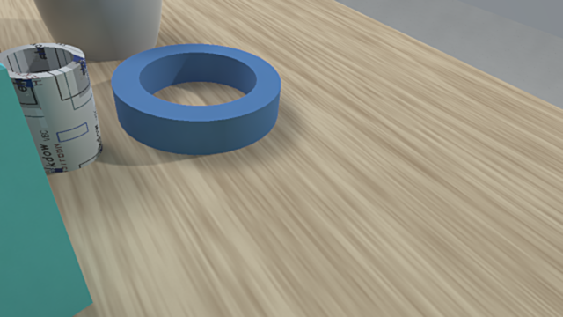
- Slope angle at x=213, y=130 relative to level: 90°
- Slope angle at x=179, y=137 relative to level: 90°
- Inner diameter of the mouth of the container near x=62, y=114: 0.030 m
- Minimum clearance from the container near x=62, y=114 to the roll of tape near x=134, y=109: 0.015 m
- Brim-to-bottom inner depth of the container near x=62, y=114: 0.052 m
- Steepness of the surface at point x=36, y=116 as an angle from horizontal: 89°
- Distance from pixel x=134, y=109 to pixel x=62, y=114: 0.039 m
